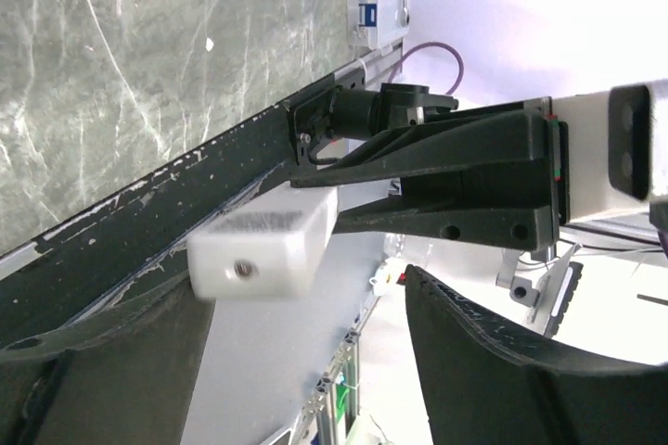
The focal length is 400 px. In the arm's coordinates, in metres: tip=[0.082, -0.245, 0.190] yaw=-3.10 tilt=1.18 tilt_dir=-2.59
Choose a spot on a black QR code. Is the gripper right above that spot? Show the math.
Black QR code: at (262, 222)
Going straight down, the gripper lands at: (20, 195)
Gap right in the image ≈ -0.017 m (as if seen from straight overhead; perspective puts the point's pixel right of the landing spot)
Gap up in the image ≈ 0.026 m (as if seen from straight overhead; perspective puts the point's pixel below the landing spot)
Image right, in the arm's axes = (cos(yaw), sin(yaw)) = (cos(-3.10), sin(-3.10)) = (-0.999, -0.042)
Image up, in the arm's axes = (-sin(yaw), cos(yaw)) = (0.042, -0.999)
Move = gap right · image right + gap up · image up = -0.017 · (-0.999, -0.042) + 0.026 · (0.042, -0.999) = (0.018, -0.025) m
New position = tip + move = (0.082, -0.245) + (0.018, -0.025) = (0.100, -0.270) m
Length of the move = √(0.018² + (-0.025)²) = 0.031 m
Lined up (within 0.02 m)? 0.031 ≥ 0.02, so no
